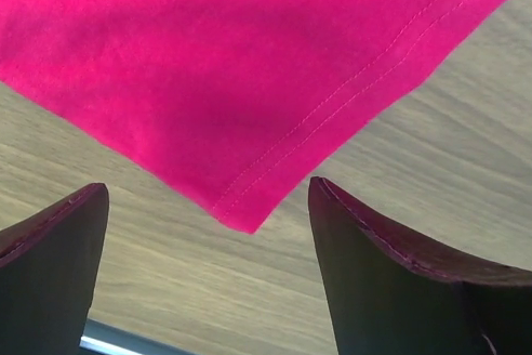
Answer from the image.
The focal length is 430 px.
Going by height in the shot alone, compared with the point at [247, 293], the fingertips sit higher.
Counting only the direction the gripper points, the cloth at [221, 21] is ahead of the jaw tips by 0.048 meters.
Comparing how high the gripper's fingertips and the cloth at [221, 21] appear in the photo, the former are lower.
